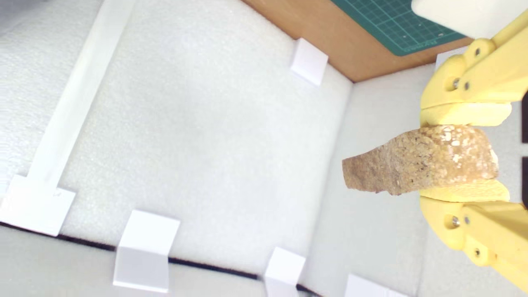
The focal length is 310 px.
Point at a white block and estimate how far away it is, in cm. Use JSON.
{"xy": [310, 59], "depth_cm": 59.5}
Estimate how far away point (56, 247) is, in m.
0.389
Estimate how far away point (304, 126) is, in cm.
59.8
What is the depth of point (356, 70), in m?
0.626
